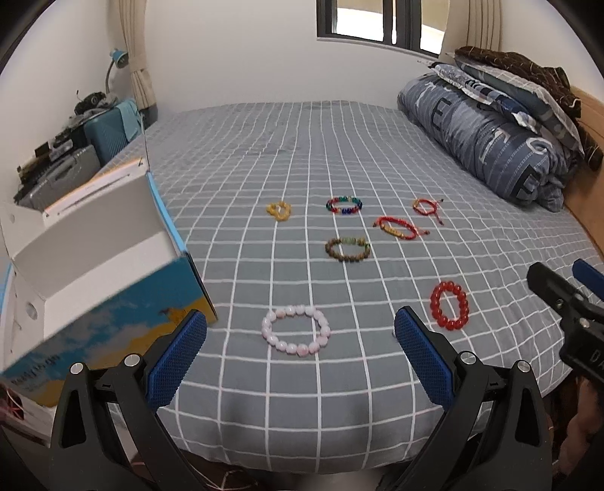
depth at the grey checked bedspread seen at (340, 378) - 8.1 inches.
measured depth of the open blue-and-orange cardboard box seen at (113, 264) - 12.3 inches.
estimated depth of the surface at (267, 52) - 34.2 inches.
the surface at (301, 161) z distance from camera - 24.4 inches.
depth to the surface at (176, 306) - 8.1 inches.
